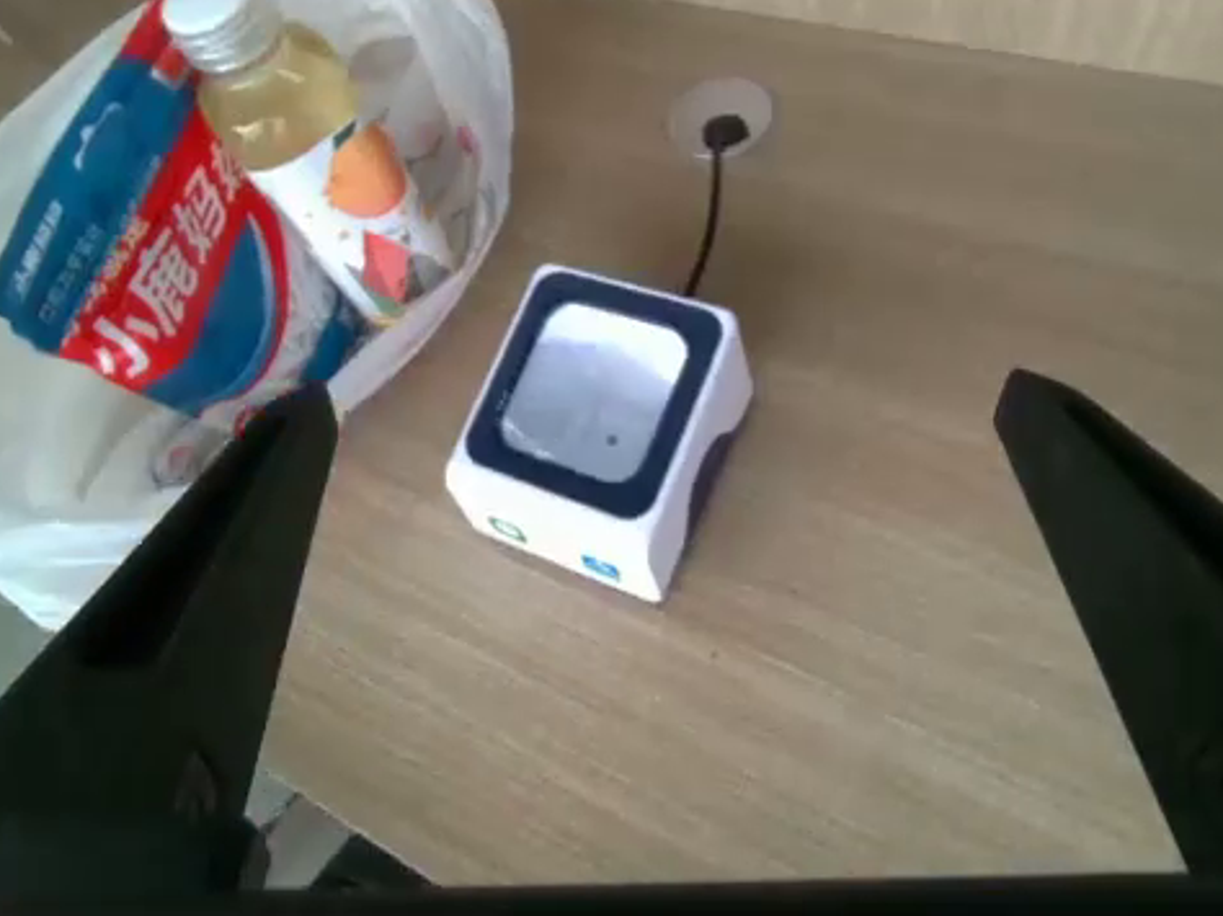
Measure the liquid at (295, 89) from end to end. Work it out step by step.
Physical size: about 5.6 cm
Opposite edges: (222, 139), (340, 59)
Apparent size = sqrt((340 - 222)^2 + (139 - 59)^2) = 143 px
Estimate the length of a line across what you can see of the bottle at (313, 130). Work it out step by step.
Physical size: about 5.3 cm
Opposite edges: (254, 179), (354, 97)
Apparent size = sqrt((354 - 254)^2 + (179 - 97)^2) = 129 px
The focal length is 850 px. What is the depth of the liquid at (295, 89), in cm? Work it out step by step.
Depth = focal length * physical size / apparent size = 850 * 5.6 / 143 = 33.3 cm
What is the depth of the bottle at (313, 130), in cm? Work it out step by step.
Depth = focal length * physical size / apparent size = 850 * 5.3 / 129 = 34.9 cm
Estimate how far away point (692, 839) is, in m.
0.317
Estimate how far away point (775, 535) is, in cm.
36.4
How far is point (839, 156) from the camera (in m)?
0.456
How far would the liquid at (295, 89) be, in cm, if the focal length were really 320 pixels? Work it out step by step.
Depth = focal length * physical size / apparent size = 320 * 5.6 / 143 = 12.5 cm
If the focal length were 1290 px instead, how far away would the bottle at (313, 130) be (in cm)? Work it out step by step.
Depth = focal length * physical size / apparent size = 1290 * 5.3 / 129 = 53.0 cm
